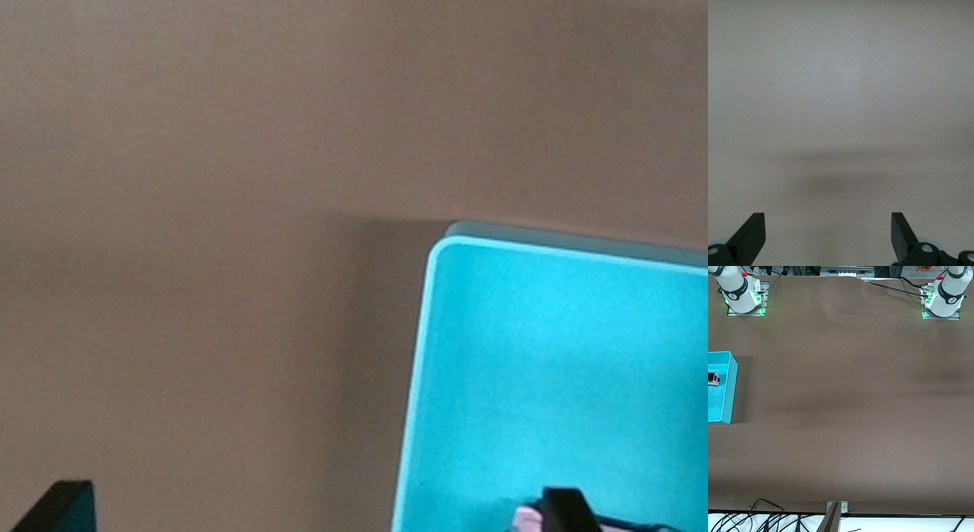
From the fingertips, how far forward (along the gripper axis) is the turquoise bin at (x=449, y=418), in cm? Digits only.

34.0

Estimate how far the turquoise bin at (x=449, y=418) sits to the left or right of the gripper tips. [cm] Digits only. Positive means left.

-6.5

